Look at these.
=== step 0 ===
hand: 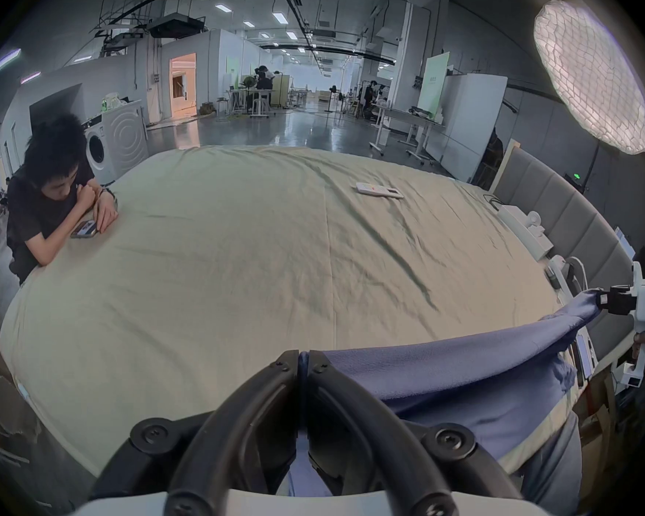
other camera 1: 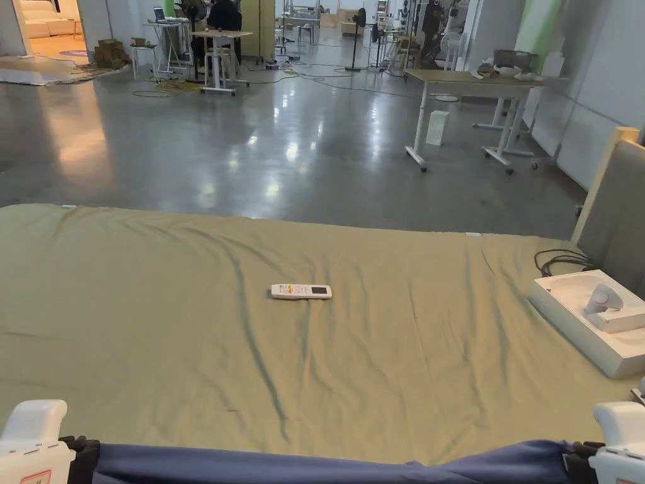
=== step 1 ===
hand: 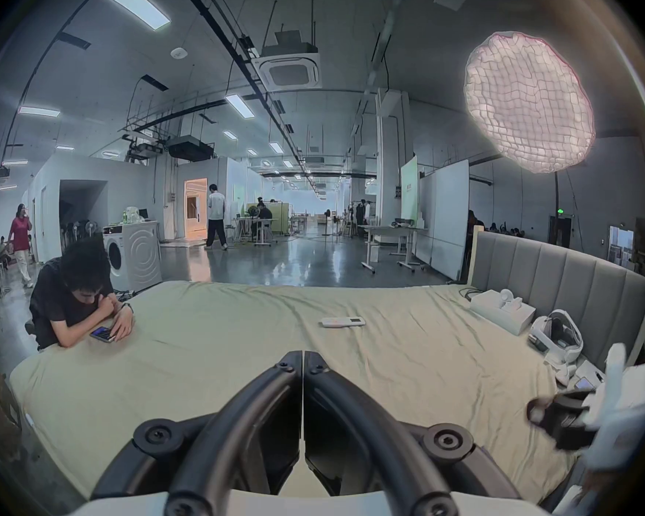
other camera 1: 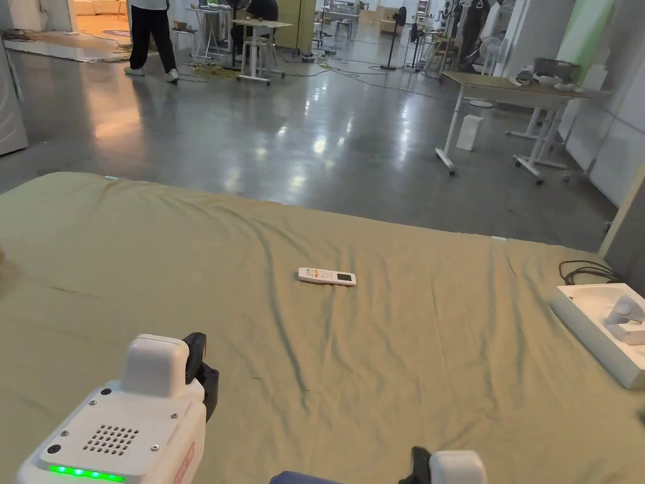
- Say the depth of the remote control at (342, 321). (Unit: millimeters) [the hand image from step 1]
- 727 mm
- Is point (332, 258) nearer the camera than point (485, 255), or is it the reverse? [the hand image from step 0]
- Point (332, 258)
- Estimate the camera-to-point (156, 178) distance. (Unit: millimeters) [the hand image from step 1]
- 5399 mm
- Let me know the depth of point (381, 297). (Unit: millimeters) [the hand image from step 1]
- 999 mm
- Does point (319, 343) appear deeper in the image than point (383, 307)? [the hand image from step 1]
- No
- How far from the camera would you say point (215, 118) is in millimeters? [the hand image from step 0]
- 4126 mm
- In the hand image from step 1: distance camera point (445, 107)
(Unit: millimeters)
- 5038 mm
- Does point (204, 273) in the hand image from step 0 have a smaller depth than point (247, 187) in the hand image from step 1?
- Yes
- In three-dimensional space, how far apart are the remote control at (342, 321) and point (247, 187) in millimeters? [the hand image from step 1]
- 7552 mm
